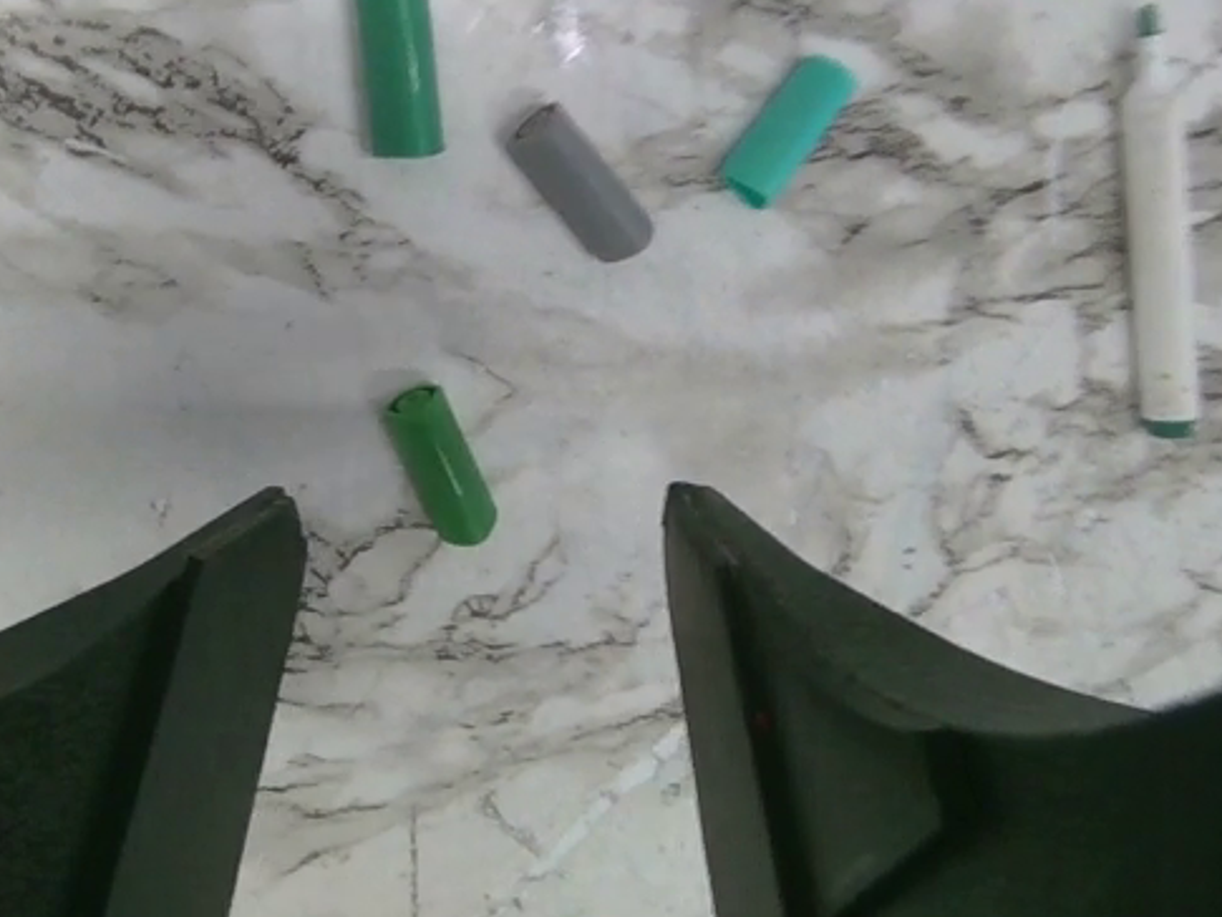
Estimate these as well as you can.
A ruler laid along the marker near (1155, 129) would read about 109 mm.
